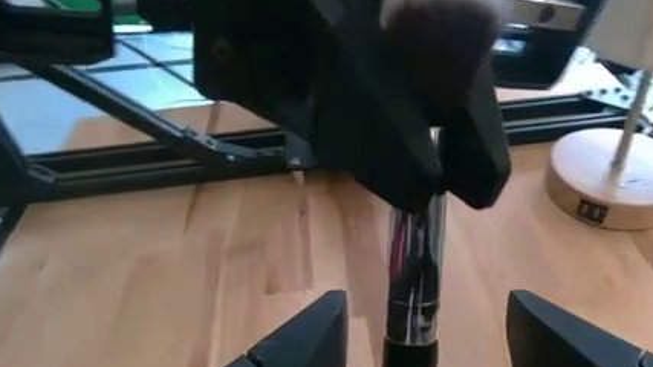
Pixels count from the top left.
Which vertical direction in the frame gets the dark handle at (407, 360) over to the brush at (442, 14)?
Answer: Up
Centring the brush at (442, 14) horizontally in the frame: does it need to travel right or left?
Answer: Left
